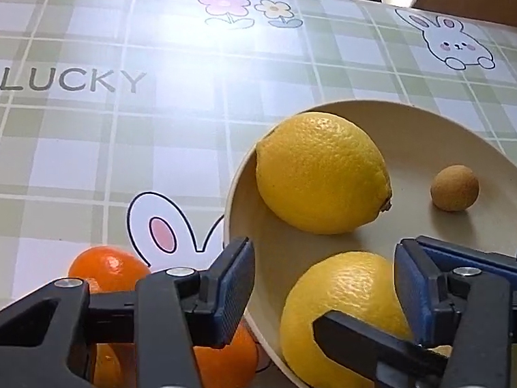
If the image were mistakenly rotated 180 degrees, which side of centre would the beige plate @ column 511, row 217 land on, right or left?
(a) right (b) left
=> b
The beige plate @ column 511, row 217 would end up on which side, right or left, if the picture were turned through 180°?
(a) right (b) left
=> b
